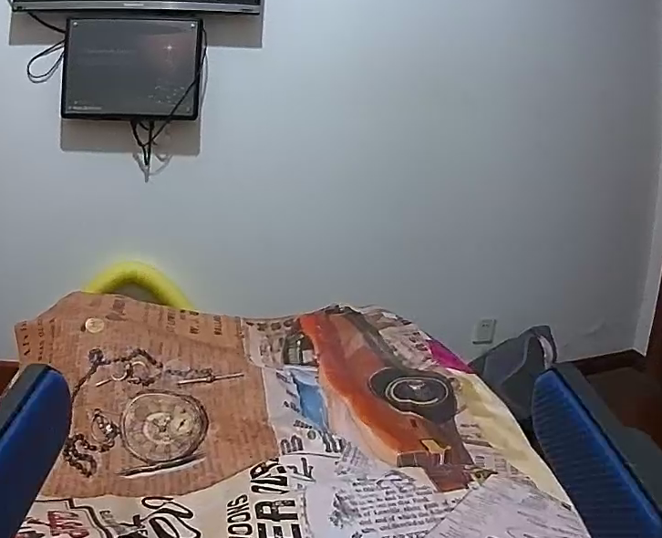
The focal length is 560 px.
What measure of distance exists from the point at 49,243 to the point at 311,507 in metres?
1.311

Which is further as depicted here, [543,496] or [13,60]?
[13,60]

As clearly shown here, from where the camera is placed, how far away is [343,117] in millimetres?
1662

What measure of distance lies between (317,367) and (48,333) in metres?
0.471

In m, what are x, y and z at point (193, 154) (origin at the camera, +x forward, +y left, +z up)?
(1.573, 0.398, 0.329)

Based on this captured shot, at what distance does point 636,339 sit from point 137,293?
209.1cm

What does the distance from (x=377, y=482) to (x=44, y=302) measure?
134.3 cm

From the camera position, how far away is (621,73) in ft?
6.231

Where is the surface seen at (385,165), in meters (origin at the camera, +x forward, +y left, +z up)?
(1.737, -0.172, 0.323)

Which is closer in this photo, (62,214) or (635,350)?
(62,214)

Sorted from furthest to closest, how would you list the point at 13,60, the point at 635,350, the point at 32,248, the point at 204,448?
the point at 635,350
the point at 32,248
the point at 13,60
the point at 204,448

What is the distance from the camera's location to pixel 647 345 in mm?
2186

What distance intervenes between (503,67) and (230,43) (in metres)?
0.920

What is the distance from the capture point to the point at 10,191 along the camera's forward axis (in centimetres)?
144.6

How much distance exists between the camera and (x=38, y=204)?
148.2cm

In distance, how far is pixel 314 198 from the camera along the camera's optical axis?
1.703m

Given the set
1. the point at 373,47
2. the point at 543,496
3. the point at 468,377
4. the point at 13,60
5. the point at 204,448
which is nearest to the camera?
the point at 543,496

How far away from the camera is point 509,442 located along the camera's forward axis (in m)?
0.854

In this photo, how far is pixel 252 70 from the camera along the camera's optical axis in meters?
1.555

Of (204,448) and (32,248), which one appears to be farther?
(32,248)

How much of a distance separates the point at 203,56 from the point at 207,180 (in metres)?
0.365

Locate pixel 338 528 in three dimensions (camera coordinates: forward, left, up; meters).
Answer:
(0.514, -0.010, -0.257)

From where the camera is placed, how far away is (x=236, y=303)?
1.729 meters
